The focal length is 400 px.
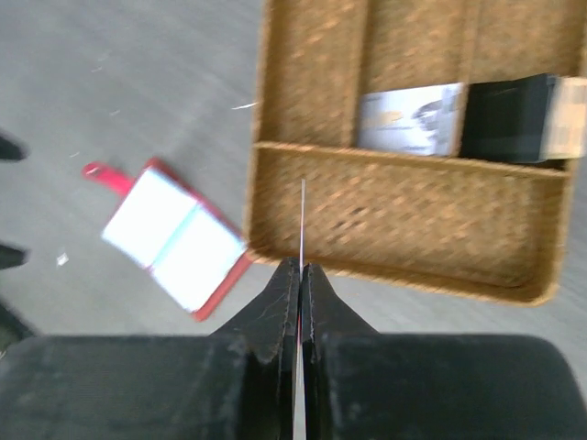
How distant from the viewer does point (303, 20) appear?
38.9 cm

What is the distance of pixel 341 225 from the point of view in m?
0.386

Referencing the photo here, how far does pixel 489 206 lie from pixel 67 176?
1.536ft

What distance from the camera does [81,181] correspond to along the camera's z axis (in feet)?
1.571

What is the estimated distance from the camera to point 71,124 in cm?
47.9

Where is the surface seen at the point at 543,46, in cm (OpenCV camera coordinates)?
(21.7, -15.1, 33.2)

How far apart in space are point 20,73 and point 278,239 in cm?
39.0

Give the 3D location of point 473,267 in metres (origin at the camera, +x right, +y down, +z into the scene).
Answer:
(0.164, 0.043, 0.353)

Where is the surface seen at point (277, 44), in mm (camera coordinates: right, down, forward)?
(-15, -167, 377)

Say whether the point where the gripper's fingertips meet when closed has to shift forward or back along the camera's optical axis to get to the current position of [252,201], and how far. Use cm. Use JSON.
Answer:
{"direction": "forward", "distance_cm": 20.8}

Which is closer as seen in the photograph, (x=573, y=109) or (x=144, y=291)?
(x=573, y=109)

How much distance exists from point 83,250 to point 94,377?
20.04 inches

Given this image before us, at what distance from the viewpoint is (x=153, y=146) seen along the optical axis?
1.468 ft

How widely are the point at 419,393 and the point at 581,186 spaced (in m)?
0.381

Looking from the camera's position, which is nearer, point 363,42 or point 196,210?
point 363,42

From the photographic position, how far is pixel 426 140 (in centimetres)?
30.5

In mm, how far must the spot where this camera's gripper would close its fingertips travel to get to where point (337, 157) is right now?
232

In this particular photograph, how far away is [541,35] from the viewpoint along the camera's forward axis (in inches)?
13.08

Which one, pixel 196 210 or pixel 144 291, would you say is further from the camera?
pixel 144 291

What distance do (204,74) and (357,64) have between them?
16.6cm

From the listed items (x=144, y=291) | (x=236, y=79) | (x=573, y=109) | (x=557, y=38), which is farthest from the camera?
(x=144, y=291)

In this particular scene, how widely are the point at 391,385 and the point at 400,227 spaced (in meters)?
0.351

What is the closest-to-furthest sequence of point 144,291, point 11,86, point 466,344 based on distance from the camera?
point 466,344 < point 144,291 < point 11,86

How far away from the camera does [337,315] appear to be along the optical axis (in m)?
0.089

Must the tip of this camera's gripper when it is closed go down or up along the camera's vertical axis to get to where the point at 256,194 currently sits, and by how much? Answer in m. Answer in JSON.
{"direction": "up", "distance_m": 0.041}

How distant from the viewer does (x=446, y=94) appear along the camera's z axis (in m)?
0.299

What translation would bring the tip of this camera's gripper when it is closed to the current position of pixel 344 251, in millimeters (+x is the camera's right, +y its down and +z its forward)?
(47, 13, 236)
